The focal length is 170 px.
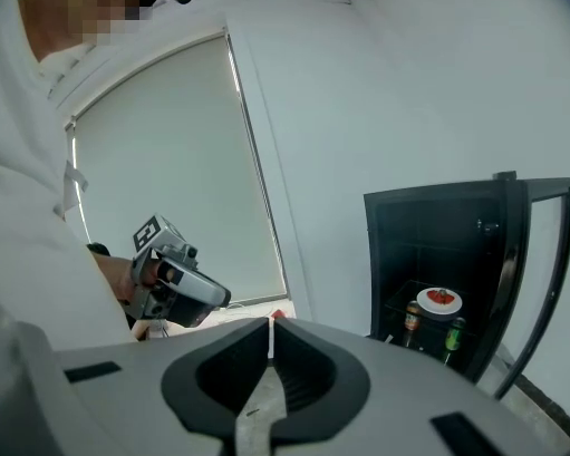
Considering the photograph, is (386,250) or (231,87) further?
(231,87)

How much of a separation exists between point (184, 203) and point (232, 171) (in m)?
0.375

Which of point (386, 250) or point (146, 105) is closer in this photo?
point (386, 250)

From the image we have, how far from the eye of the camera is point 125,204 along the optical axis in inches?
37.17

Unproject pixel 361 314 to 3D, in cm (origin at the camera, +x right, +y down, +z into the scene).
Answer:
(50.7, 56.0, 97.2)

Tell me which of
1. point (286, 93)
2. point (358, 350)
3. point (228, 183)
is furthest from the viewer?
point (228, 183)

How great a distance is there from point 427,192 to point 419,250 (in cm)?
37.1

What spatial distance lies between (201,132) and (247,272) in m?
0.960

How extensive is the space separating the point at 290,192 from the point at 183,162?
0.725 meters

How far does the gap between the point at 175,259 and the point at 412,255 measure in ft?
2.431

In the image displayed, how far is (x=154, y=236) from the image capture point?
0.200m

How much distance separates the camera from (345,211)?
34.30 inches

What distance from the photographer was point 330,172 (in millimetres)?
842

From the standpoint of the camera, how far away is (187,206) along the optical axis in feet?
3.228

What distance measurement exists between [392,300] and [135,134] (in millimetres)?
1784

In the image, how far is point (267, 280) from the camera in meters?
1.078

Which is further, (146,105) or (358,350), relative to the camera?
(146,105)

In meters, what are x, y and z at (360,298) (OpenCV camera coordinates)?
(0.473, 0.429, 0.950)

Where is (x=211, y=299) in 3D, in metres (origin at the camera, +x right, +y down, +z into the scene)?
(-0.087, 0.084, 0.178)

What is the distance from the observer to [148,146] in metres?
0.913

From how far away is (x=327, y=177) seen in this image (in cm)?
84.4

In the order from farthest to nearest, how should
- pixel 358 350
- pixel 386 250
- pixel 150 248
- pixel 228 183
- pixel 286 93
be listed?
pixel 228 183, pixel 286 93, pixel 386 250, pixel 150 248, pixel 358 350

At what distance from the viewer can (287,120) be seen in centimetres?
79.7
